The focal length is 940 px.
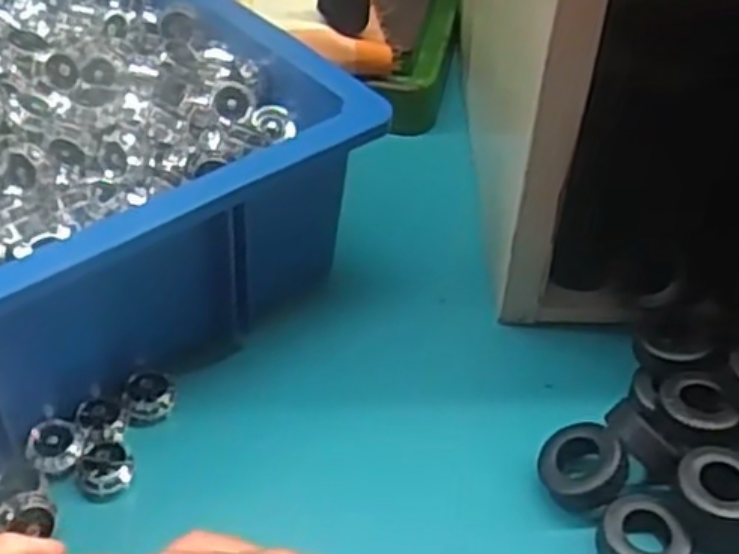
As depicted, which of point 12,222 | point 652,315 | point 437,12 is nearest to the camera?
point 12,222

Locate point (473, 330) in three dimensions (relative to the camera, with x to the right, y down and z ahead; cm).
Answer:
(5.7, 2.9, 51.9)

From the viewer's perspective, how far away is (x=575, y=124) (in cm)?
43.1

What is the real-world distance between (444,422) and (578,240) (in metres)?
0.15

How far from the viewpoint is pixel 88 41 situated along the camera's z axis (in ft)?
1.65

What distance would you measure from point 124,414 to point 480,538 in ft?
0.58

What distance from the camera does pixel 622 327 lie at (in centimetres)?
49.7

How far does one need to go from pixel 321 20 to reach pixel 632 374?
11.89 inches

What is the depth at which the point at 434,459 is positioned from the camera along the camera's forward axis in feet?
1.51

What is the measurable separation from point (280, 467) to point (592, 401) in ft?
0.52

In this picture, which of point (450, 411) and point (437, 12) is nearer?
point (450, 411)

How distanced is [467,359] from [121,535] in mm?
197

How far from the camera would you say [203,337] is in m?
0.48

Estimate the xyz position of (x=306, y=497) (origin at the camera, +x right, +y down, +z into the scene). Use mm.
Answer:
(-31, 108, 457)

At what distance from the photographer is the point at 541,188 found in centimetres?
45.1

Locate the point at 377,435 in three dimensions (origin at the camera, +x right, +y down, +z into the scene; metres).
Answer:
(0.004, 0.080, 0.472)

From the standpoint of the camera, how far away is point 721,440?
1.452 feet

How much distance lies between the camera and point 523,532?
431mm

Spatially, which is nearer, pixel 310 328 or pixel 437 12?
pixel 310 328

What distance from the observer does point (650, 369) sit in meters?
0.48

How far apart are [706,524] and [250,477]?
0.687 ft

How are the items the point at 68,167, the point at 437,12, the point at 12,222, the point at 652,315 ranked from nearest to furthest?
the point at 12,222
the point at 68,167
the point at 652,315
the point at 437,12

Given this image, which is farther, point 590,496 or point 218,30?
point 218,30
